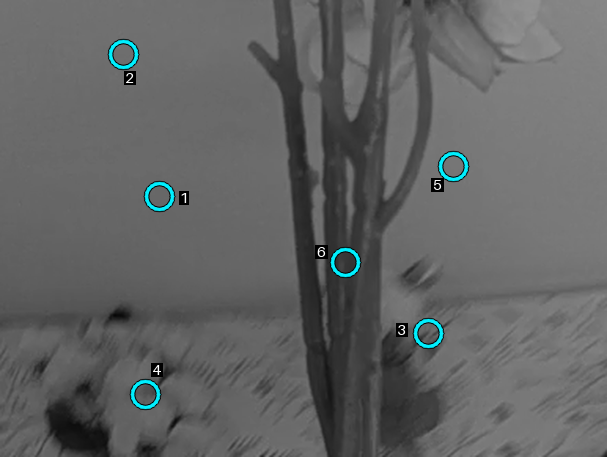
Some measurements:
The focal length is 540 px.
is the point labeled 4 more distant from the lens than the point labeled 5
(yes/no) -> no
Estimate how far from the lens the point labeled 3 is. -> 50.9 centimeters
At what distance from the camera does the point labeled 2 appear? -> 38.0 centimeters
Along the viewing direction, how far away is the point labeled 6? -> 8.2 centimeters
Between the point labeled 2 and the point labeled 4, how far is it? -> 25.8 centimeters
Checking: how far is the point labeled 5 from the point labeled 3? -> 16.5 centimeters
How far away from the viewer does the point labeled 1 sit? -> 45.9 centimeters
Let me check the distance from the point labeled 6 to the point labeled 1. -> 40.1 centimeters
